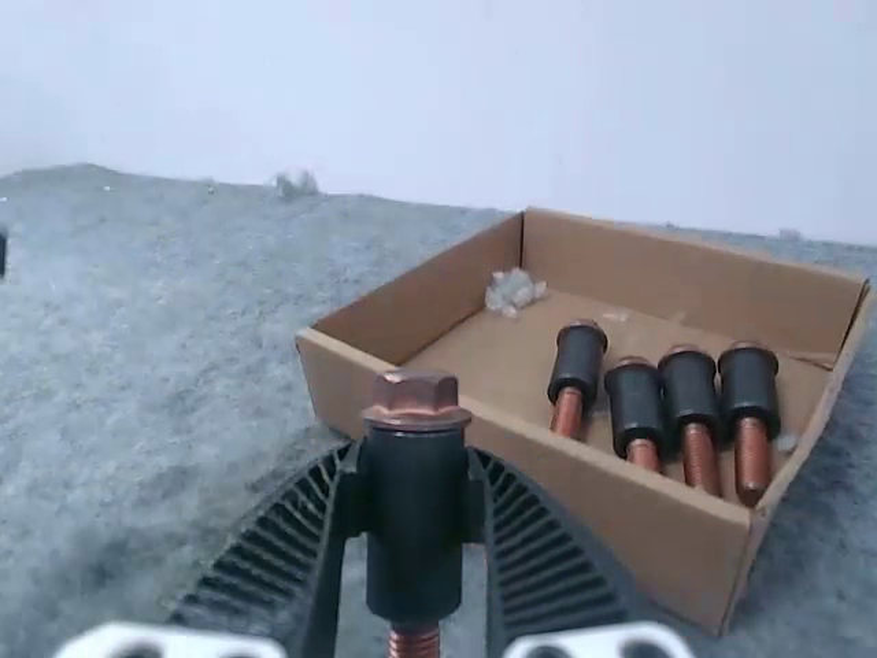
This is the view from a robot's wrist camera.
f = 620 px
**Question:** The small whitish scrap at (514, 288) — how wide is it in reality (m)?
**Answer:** 0.021 m.

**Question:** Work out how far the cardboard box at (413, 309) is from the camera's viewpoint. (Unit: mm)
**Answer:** 257 mm.

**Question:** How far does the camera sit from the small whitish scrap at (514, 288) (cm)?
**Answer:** 29.1 cm.

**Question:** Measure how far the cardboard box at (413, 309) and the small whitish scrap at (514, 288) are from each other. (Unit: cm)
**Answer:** 5.8 cm.

